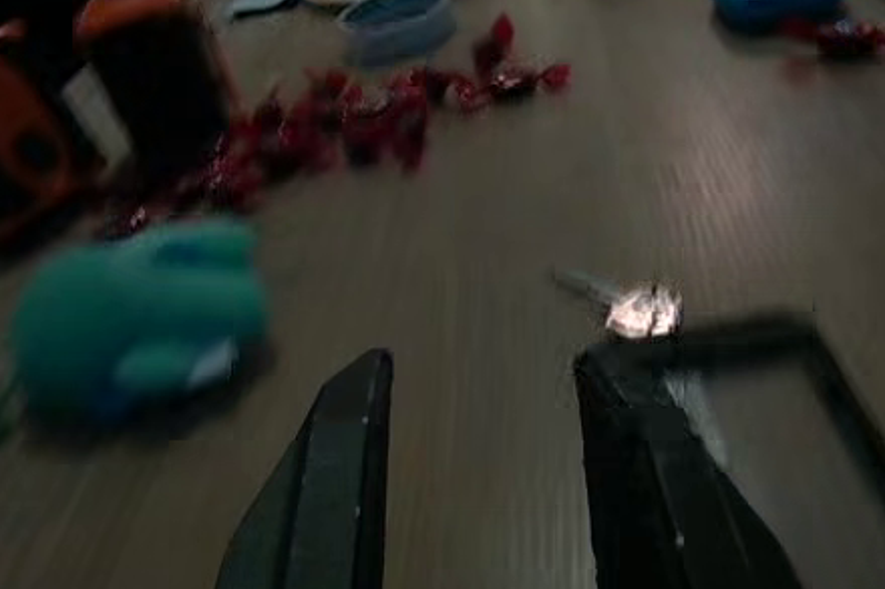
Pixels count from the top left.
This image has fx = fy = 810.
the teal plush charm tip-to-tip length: 8.9 cm
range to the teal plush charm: 27.9 cm
